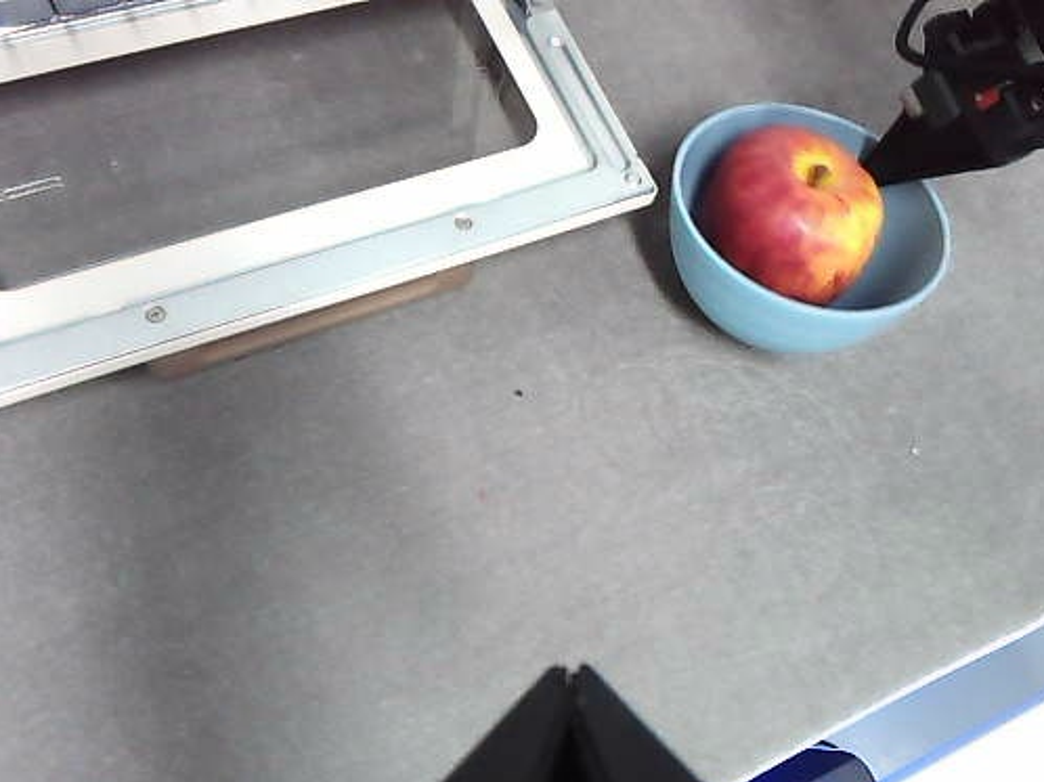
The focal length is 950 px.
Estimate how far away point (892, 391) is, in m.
0.448
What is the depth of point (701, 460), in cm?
41.7
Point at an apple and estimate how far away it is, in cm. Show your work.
Position in the image: (789, 187)
Opposite edges: (716, 163), (868, 255)
Size in pixels = sqrt((868 - 716)**2 + (255 - 163)**2) = 178 px
True size ~ 7.6 cm
Distance from the camera = focal length * true size / size in pixels = 950 * 7.6 / 178 = 40.6 cm
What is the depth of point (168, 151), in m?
0.411
